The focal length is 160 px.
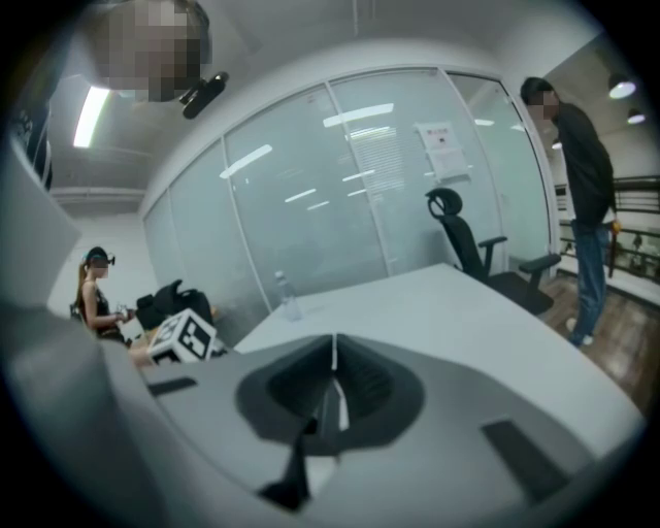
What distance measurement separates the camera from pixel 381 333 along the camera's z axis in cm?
42.4

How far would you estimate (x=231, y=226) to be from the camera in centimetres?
124.1

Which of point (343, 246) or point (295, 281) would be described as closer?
point (343, 246)

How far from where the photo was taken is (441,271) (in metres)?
0.670

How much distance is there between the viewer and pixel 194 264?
141.9 cm

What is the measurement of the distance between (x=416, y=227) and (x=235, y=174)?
5.100ft

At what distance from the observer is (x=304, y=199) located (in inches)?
43.33

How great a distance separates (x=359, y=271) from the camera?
1.141 m

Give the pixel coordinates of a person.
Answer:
[584,175]

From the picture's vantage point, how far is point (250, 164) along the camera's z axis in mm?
1108

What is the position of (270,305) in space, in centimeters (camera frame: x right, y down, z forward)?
(-57.3, 41.8, 132.6)

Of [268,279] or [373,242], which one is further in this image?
[268,279]

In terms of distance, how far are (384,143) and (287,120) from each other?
810 millimetres

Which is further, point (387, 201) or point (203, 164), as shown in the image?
point (203, 164)

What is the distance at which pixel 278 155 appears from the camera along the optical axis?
1061 mm

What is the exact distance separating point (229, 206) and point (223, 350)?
141.0cm

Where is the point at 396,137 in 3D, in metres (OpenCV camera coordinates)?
(0.456, -0.889, 0.911)

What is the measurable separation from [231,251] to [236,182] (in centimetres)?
62.7
